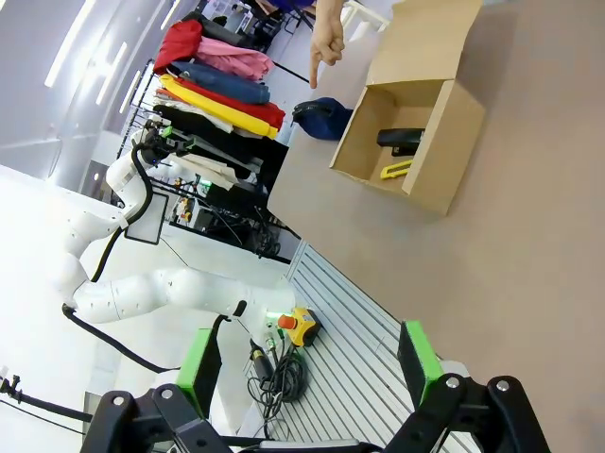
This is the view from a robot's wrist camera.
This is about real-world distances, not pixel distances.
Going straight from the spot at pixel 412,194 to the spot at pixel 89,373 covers 7 feet.
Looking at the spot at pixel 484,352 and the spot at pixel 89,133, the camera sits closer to the spot at pixel 484,352.
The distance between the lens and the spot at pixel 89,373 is 6 feet.
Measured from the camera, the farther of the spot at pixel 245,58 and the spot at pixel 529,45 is the spot at pixel 245,58.
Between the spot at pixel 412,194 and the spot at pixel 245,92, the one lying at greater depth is the spot at pixel 245,92.
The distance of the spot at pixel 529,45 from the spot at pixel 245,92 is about 6 feet.
